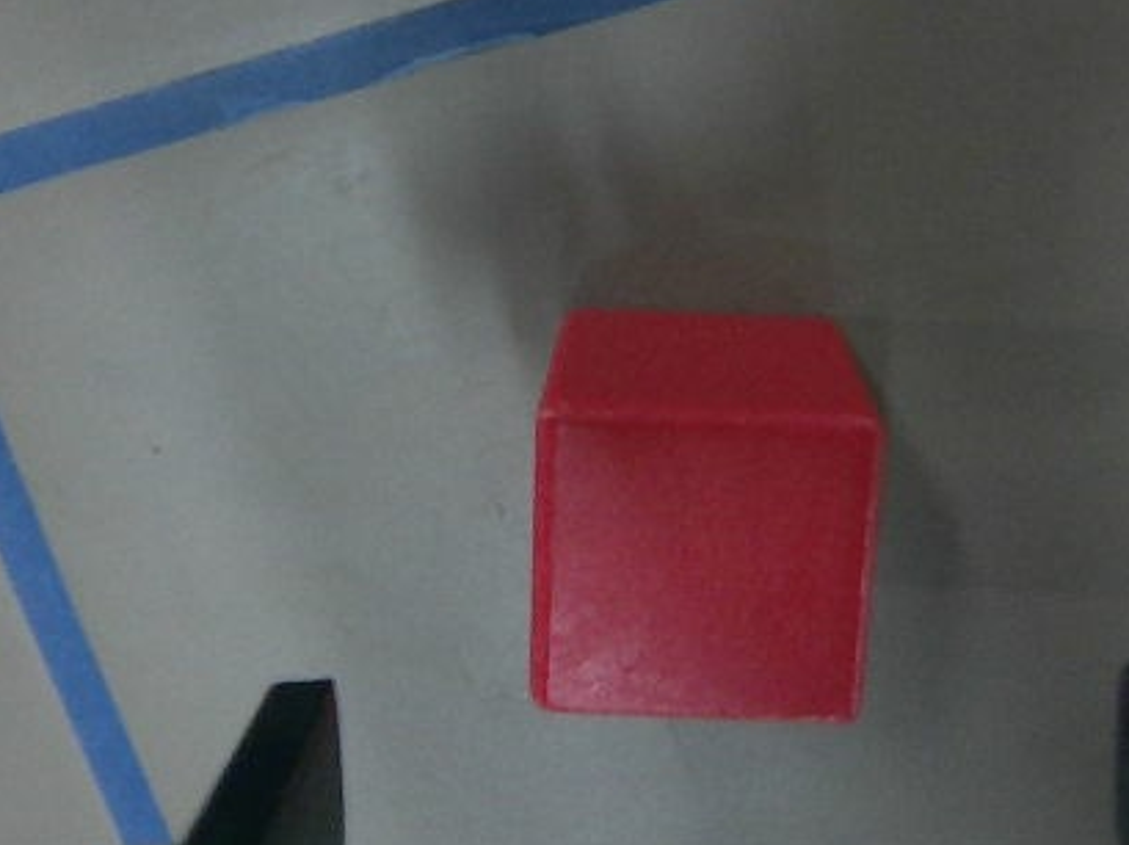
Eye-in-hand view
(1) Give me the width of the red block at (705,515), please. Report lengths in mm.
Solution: approx. 49 mm
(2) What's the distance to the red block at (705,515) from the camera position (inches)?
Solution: approx. 7.2 in
